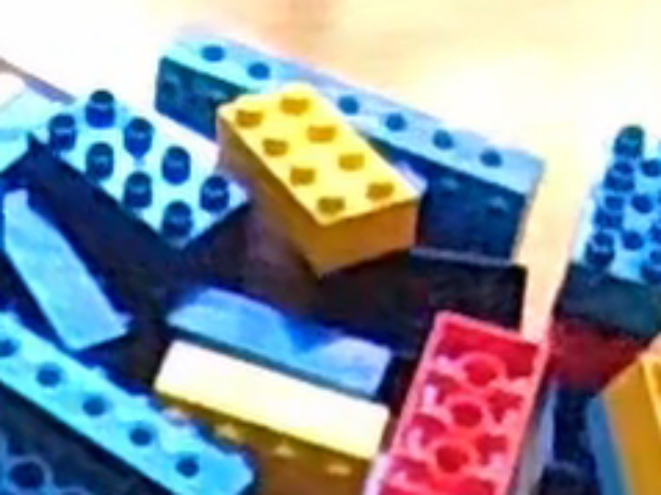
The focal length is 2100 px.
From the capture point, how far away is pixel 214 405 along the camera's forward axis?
0.587 m

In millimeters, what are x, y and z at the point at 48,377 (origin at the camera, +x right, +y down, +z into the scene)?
(-78, 36, 582)

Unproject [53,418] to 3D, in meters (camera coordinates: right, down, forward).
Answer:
(-0.076, 0.047, 0.576)

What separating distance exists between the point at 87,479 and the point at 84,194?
94 mm

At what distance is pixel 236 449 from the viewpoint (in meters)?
0.580

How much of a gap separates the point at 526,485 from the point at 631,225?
81mm

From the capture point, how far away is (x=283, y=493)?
578 mm

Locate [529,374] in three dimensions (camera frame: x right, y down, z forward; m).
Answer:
(0.055, 0.035, 0.590)

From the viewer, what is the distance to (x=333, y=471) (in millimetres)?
581

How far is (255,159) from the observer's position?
61.9 cm

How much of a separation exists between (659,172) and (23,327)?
0.642 ft

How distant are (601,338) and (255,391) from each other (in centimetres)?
10.0

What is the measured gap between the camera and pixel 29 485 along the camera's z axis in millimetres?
572

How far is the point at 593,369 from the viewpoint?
607 mm

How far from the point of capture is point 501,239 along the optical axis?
2.179 ft

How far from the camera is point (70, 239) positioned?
63.2 cm
